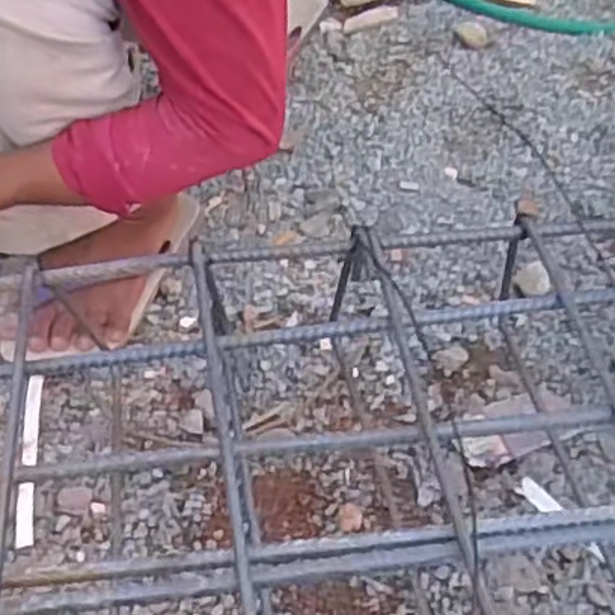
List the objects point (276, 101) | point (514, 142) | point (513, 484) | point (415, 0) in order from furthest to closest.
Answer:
point (415, 0), point (514, 142), point (513, 484), point (276, 101)

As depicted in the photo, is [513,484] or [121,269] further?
[513,484]

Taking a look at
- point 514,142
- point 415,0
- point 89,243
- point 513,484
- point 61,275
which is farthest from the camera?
point 415,0

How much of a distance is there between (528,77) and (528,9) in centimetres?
16.0

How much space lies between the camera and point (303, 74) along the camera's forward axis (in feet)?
3.563

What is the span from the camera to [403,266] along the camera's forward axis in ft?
2.800

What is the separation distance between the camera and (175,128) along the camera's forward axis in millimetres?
615

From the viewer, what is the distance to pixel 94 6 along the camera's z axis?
0.570 m

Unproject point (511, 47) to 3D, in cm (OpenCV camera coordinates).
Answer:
(27.0, -34.4, 112.0)

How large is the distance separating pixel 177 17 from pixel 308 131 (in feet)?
1.475

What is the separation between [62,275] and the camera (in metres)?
0.566

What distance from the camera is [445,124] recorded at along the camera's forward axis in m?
1.006

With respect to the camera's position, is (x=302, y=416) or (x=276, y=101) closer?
(x=276, y=101)

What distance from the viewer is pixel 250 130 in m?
0.628

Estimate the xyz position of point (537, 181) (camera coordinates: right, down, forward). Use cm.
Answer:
(25.2, -13.8, 93.3)

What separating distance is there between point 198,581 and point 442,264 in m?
0.504

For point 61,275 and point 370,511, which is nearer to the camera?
point 61,275

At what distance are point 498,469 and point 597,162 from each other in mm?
425

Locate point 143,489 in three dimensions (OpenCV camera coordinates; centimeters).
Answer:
(-13.3, 14.7, 68.7)

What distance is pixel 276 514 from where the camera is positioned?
0.684 m

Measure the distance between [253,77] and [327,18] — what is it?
0.623 meters

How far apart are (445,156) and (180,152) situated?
0.437 metres

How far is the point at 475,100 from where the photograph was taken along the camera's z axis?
103.9 cm
